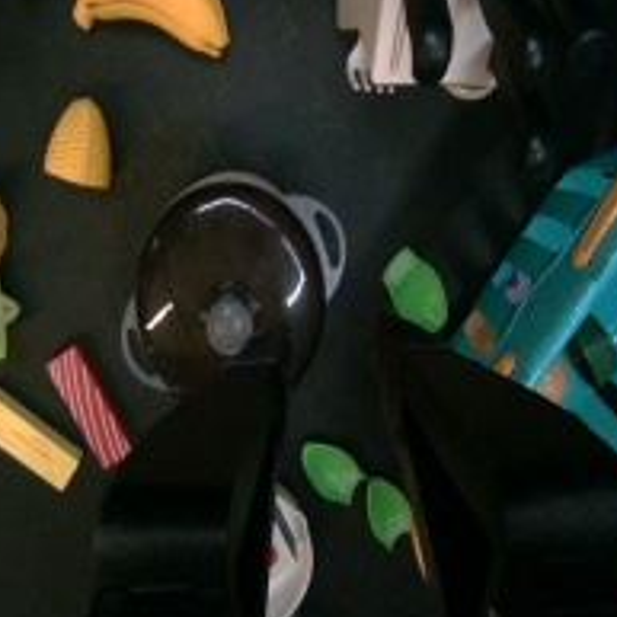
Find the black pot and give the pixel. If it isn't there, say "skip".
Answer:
x=228, y=282
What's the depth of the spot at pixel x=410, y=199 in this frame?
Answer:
Looks like 13.8in.
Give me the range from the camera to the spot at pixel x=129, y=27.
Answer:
Maybe 12.1in.
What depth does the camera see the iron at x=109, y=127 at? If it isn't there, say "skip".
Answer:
skip
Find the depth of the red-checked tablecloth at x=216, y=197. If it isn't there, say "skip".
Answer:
skip
